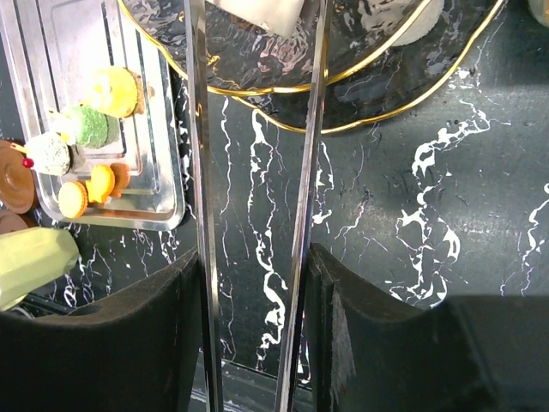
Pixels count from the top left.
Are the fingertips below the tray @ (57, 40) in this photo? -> Yes.
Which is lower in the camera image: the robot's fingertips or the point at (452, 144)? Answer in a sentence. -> The robot's fingertips are lower in the camera image.
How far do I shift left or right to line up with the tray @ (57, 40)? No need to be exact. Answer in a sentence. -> Taken left-right from the claw, the tray is located 10 in to the left.
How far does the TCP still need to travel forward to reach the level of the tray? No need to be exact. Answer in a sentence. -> Along the gripper's pointing direction, the tray lies ahead of the fingertips by 13 in.
